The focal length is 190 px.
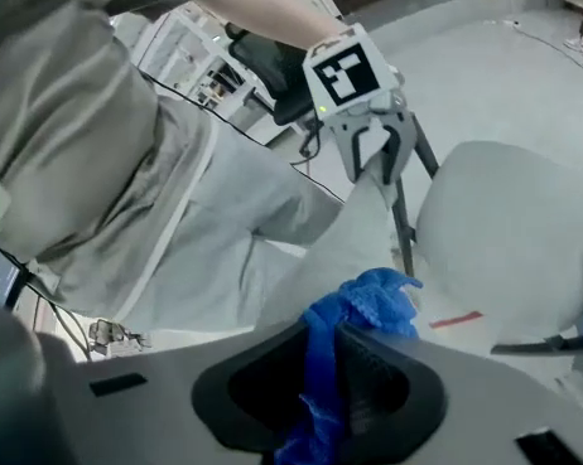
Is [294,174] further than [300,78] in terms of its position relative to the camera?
No

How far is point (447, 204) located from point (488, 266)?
0.542 ft

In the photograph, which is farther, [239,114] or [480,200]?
[239,114]

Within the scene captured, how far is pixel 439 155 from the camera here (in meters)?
0.79

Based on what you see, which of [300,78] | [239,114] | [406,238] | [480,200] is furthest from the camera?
[239,114]

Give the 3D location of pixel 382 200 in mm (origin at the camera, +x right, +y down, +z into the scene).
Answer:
(152, -54, 293)

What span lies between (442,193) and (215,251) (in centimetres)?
48.3

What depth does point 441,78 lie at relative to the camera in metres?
0.88

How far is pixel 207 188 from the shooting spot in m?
0.25

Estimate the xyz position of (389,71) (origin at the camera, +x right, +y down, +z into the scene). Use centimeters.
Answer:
(9.2, -16.6, 14.2)

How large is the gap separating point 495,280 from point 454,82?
1448 mm

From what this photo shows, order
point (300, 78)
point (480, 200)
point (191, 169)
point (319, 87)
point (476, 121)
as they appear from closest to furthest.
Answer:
point (319, 87) < point (191, 169) < point (480, 200) < point (476, 121) < point (300, 78)

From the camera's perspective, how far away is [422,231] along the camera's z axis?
1.248 ft

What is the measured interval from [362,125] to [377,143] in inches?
44.91

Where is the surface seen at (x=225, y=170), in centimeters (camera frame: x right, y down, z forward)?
(-9.5, -8.6, 26.3)

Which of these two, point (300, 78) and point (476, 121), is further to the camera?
point (300, 78)

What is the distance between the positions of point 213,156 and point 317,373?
0.883 ft

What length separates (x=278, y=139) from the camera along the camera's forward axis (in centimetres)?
186.1

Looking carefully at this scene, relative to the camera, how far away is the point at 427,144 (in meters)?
0.31

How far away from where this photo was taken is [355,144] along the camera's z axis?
245mm

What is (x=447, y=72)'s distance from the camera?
85.0 cm

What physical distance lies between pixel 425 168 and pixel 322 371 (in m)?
0.47

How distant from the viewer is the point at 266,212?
1.084 ft
